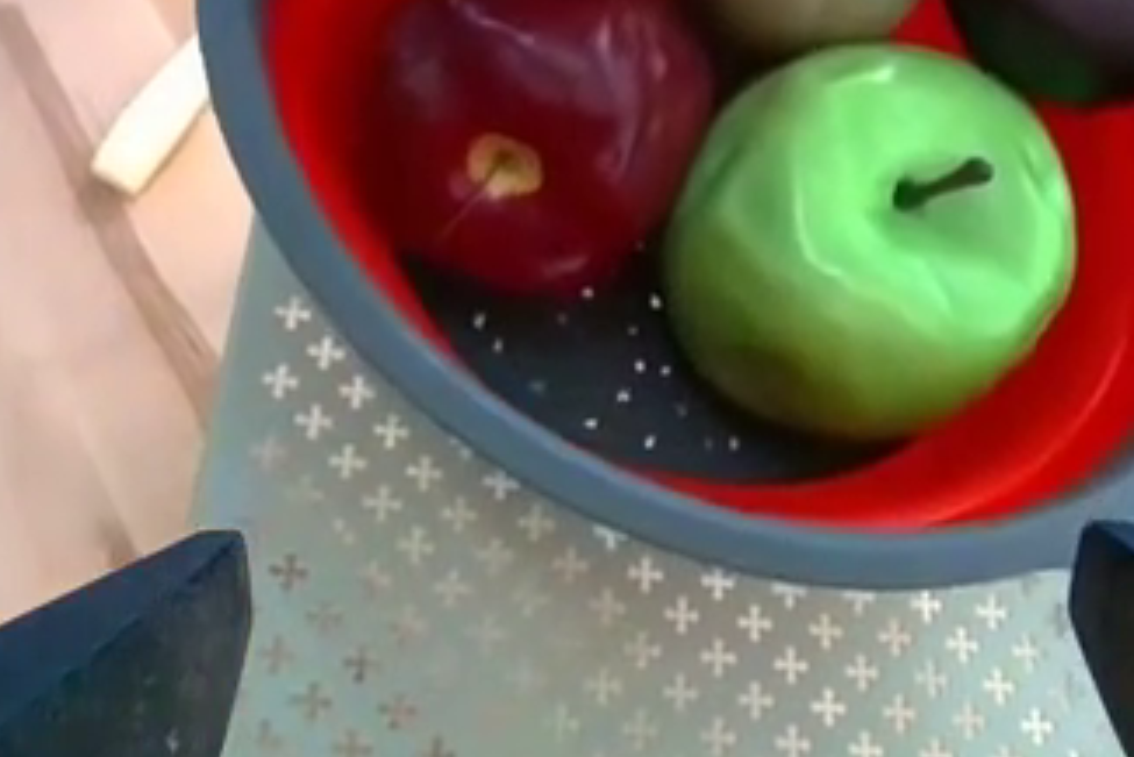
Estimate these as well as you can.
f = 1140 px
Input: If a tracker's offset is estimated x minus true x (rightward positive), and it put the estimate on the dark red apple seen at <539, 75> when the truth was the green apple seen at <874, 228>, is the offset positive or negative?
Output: negative
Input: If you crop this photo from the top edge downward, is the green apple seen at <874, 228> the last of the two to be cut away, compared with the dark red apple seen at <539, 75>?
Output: yes
